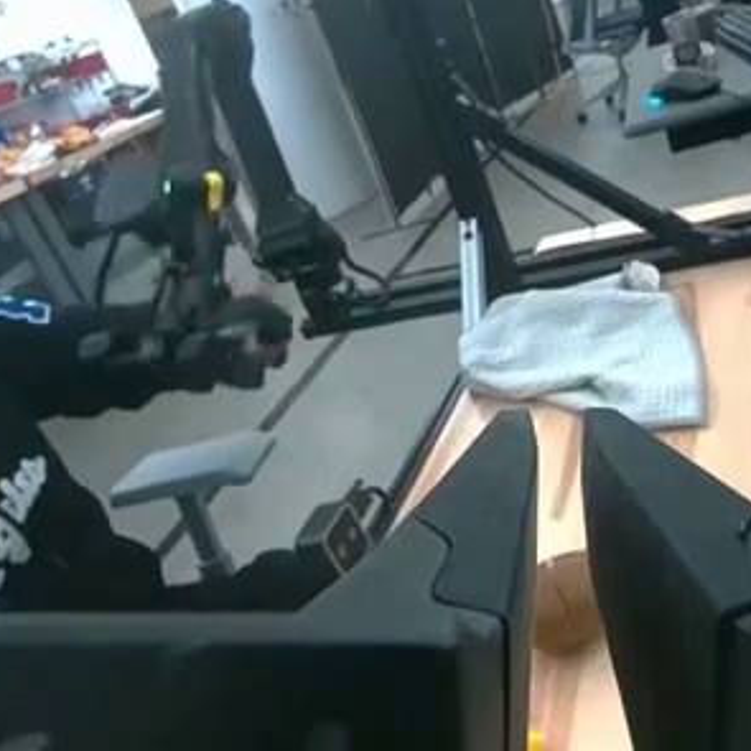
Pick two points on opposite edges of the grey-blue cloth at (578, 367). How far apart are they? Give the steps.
Physical size: about 19.5 cm
Endpoints: (482, 392), (694, 337)
Size in pixels = sqrt((694 - 482)^2 + (392 - 337)^2) = 219 px
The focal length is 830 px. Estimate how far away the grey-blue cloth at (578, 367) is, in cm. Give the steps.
Distance from the camera = focal length * physical size / size in pixels = 830 * 19.5 / 219 = 73.9 cm
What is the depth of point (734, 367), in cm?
67.7
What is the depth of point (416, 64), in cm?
84.2
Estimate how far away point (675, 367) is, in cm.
68.7
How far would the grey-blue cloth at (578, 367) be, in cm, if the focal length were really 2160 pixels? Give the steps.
Distance from the camera = focal length * physical size / size in pixels = 2160 * 19.5 / 219 = 192.3 cm
